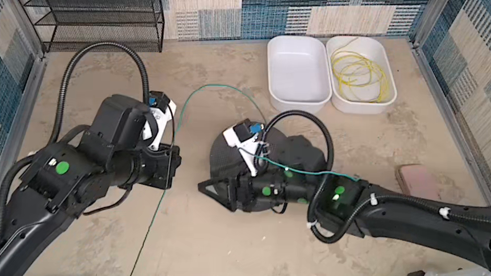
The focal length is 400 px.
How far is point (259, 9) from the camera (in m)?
1.201
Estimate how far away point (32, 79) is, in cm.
120.6
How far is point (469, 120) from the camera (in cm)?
105.8
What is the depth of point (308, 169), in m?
0.593
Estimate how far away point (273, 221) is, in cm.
87.8
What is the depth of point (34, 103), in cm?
110.3
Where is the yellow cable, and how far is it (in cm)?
(360, 79), 113.8 cm
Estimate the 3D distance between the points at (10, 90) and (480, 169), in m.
1.269
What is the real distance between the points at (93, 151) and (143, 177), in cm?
10.4
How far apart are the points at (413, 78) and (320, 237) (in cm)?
74.8
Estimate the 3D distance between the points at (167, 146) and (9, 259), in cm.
25.8
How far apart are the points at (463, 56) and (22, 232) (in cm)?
111.5
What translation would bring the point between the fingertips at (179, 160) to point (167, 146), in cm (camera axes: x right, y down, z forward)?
-1.1, -4.1, -9.3
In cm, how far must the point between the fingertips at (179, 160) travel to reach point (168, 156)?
10.9
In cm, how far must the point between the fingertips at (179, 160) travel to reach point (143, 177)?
12.6
